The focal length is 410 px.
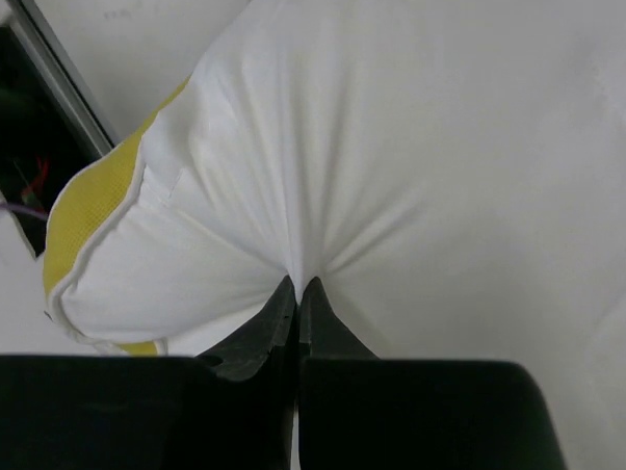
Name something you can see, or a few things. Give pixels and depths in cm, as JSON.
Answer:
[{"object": "pillow", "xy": [445, 141], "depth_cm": 22.5}]

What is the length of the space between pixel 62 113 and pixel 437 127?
343mm

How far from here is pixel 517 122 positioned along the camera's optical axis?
23.0 centimetres

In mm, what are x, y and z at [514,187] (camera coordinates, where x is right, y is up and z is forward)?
(116, 27, 232)

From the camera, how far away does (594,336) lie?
241mm

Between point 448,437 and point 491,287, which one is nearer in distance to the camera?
point 448,437

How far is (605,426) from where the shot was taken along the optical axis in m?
0.25

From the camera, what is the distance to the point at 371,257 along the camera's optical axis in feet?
0.73

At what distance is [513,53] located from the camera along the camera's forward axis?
227mm

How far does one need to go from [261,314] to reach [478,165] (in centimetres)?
17.5

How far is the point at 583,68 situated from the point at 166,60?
12.45 inches

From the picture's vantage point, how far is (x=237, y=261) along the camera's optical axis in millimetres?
192

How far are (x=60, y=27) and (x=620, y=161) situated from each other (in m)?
0.47

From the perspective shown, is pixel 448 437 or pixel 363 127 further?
pixel 363 127

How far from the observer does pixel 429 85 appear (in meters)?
0.22

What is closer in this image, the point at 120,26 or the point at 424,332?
the point at 424,332

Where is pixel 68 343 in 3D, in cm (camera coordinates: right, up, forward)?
(-23.9, -10.6, 39.8)

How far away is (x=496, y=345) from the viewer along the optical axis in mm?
240
